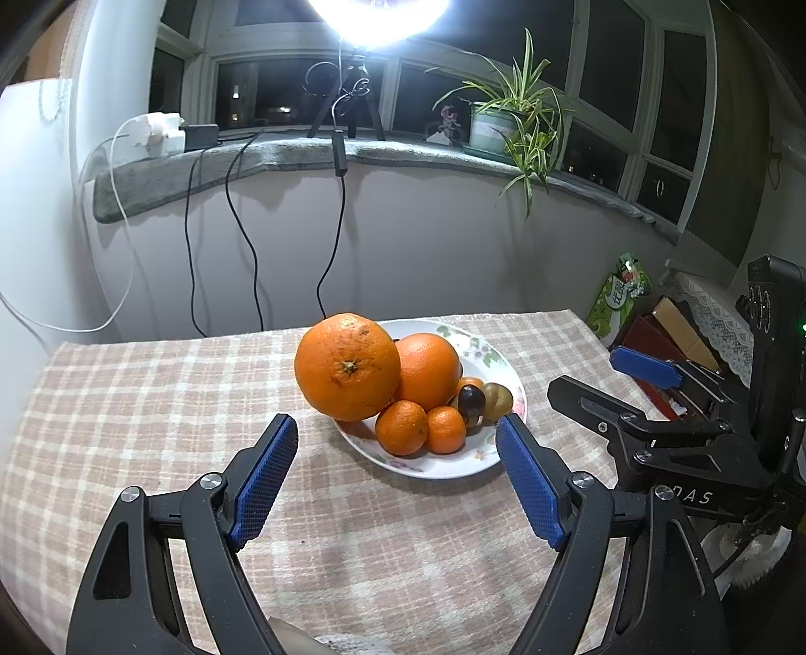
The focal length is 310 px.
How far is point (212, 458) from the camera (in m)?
0.203
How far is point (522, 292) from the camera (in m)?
0.660
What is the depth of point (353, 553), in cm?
16.8
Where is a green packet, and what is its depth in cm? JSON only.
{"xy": [619, 292], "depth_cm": 67.6}
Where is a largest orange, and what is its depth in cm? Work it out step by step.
Location: (348, 360)
Opposite edges: (299, 345), (395, 389)
Size in pixels = sqrt((395 - 299)^2 + (389 - 345)^2) = 106 px
Actual size ≈ 6.9 cm
Depth = focal length * actual size / size in pixels = 310 * 6.9 / 106 = 20.2 cm
